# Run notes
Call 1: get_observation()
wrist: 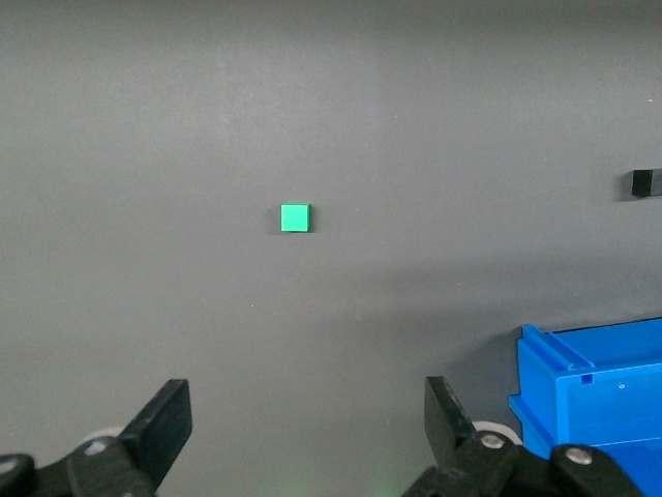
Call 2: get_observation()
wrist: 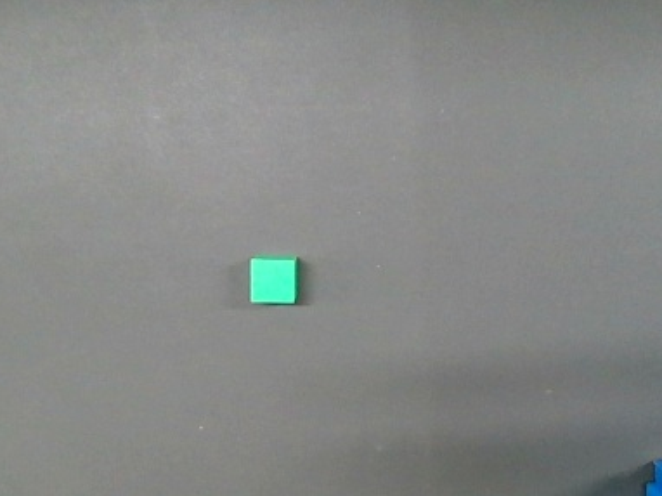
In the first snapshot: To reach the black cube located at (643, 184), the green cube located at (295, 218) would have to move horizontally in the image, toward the right.
